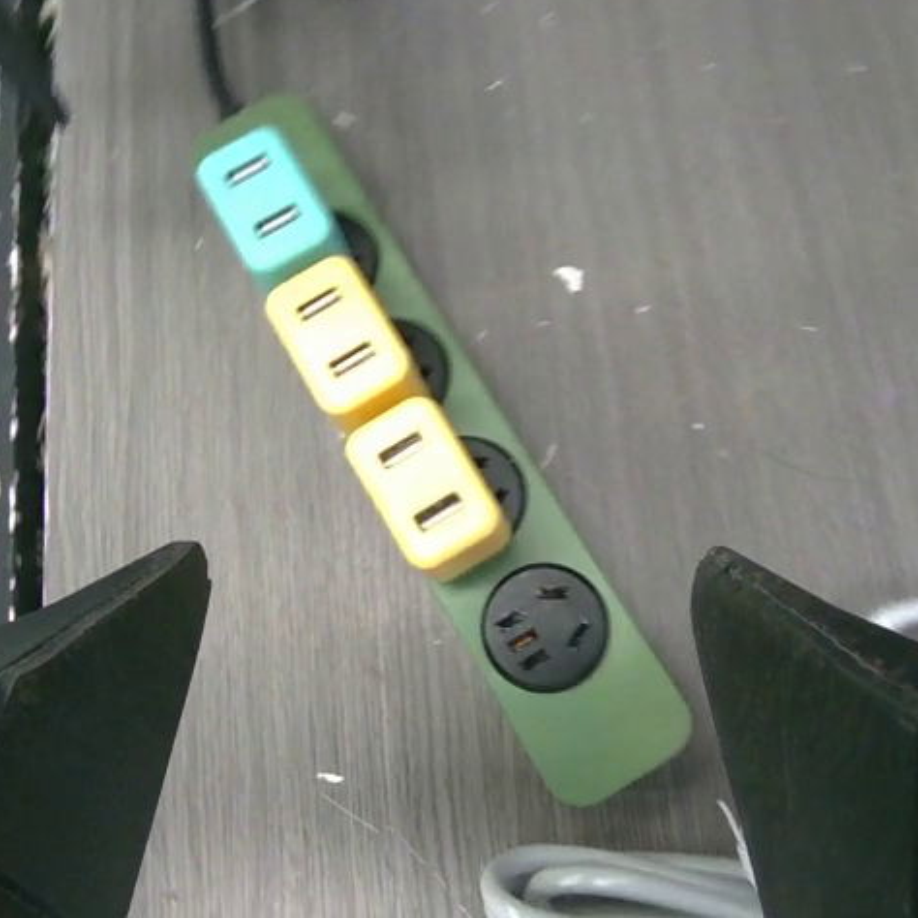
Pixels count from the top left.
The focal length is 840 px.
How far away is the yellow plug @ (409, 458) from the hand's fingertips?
5.9cm.
